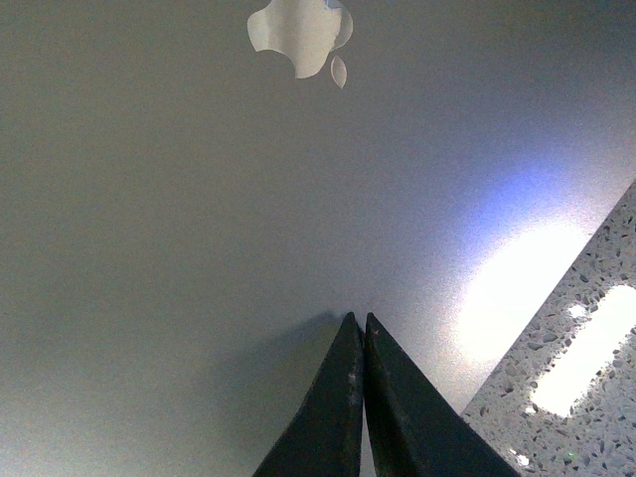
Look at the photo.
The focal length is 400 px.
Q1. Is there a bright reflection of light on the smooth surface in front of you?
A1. Yes, there is.

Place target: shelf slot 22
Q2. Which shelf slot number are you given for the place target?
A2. Slot 22.

Q3. Find the distance between the lid at (199,219) and the camera. Answer in a sentence.
A3. It's 10.4 centimeters away.

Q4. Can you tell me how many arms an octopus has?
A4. An octopus has eight arms.

Q5. How far off is the spot at pixel (358,160) from whoever took this picture? Answer in a sentence.
A5. I'd estimate 10.5 centimeters.

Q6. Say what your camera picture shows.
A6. It shows the dark tips of your gripper over a grey metallic surface with an apple-shaped logo, resting on a speckled grey surface.

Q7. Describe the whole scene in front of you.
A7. A smooth, grey metallic surface with a shiny apple-shaped logo fills most of the view, and it looks like a closed laptop. It lies on a speckled grey surface, visible at the lower right, and bright light reflects off both. The dark tips of your gripper reach in from the bottom edge.

